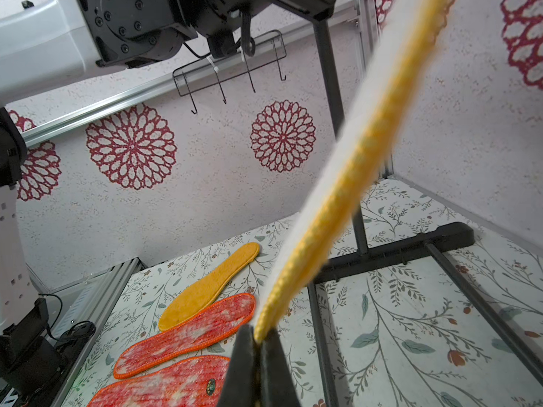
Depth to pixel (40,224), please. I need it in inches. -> About 24.6 in
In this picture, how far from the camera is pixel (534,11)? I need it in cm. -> About 29.5 cm
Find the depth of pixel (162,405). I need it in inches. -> About 12.3 in
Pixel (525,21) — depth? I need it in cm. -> About 30.5 cm
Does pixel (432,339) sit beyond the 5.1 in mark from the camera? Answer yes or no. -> Yes
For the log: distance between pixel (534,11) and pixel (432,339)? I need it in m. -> About 0.367 m
